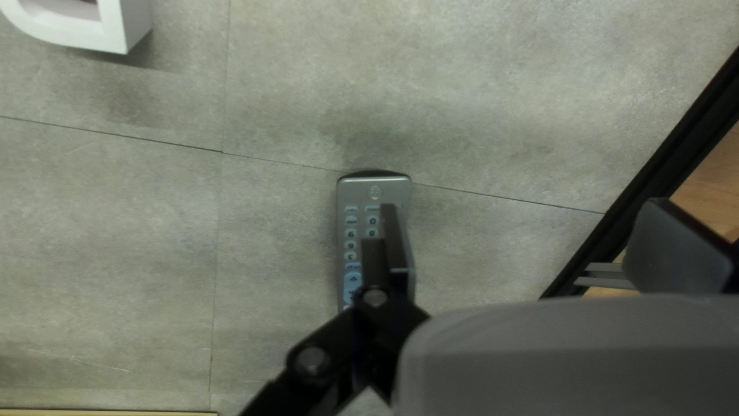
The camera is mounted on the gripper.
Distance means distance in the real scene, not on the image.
- distance point (364,39) and point (285,374)
Tell me briefly.
- Somewhere around 0.189 m.
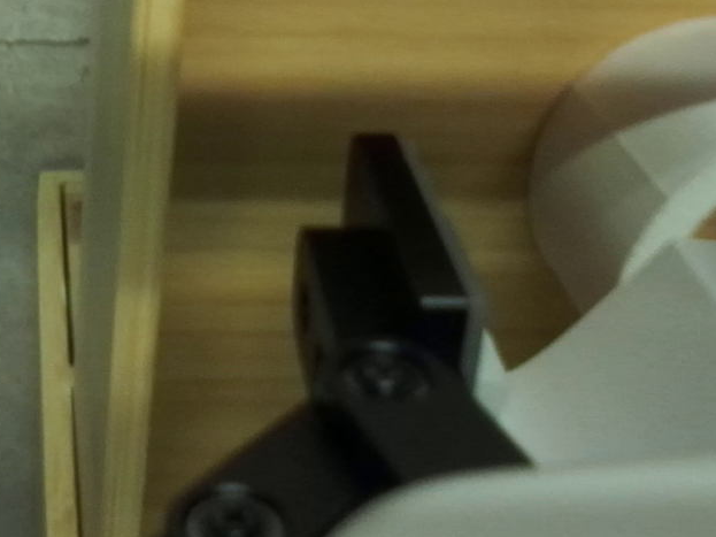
- distance point (46,220) and the tape roll at (636,144)
Tell me briefly.
- Somewhere around 0.157 m.
